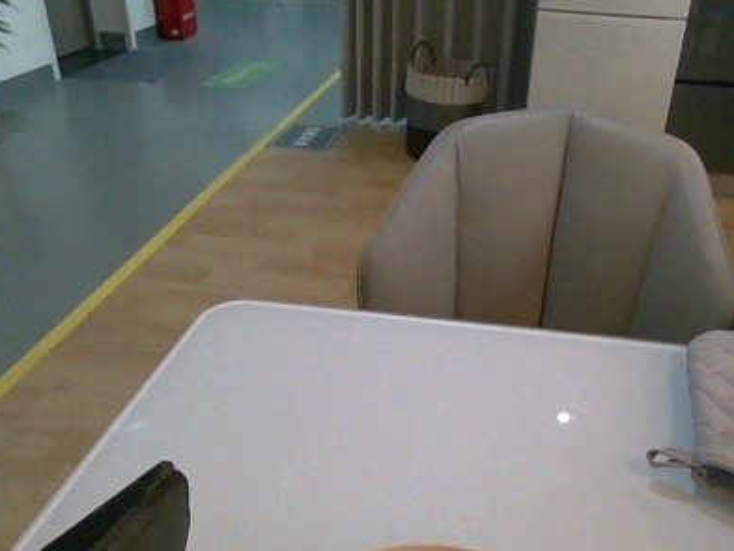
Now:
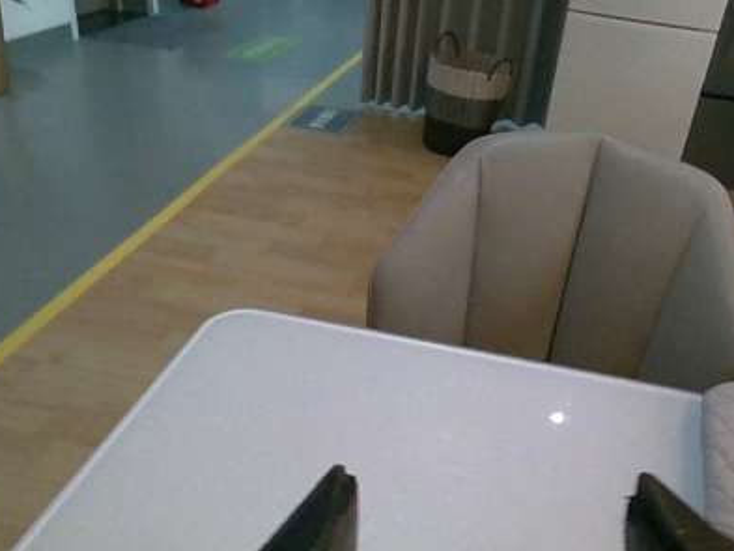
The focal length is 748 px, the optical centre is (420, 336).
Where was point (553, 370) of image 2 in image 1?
[544, 334]
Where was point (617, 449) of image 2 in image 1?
[608, 400]
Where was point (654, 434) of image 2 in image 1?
[644, 384]
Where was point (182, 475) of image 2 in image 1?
[187, 451]
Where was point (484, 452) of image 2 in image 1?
[479, 412]
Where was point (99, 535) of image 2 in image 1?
hidden
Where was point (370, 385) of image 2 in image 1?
[365, 360]
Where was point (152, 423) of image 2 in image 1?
[155, 407]
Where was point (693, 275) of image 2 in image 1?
[672, 236]
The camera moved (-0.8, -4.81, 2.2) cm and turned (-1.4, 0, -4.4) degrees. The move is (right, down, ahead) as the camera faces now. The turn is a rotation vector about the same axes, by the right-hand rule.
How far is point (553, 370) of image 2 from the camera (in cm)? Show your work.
Same point in image 1: (544, 334)
Lens distortion: small
With the camera's turn undone = (544, 334) rotated by (1.4, 0, 4.4) degrees = (545, 325)
Shift in y = 325 - 370 = -45 px
Pixels from centre = 325 - 336 = -11 px
Depth = (focal length * move down - pixels from centre * move ahead) / shift = (748 * (-4.81) - (-11) * 2.2) / (-45) = (-3597.88 - (-24.2)) / (-45) = -3573.68 / (-45) = 79.4 cm
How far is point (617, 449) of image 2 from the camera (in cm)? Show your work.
Same point in image 1: (608, 400)
Lens distortion: small
With the camera's turn undone = (608, 400) rotated by (1.4, 0, 4.4) degrees = (603, 396)
Shift in y = 396 - 449 = -53 px
Pixels from centre = 396 - 336 = 60 px
Depth = (focal length * move down - pixels from centre * move ahead) / shift = (748 * (-4.81) - 60 * 2.2) / (-53) = (-3597.88 - 132) / (-53) = -3729.88 / (-53) = 70.4 cm
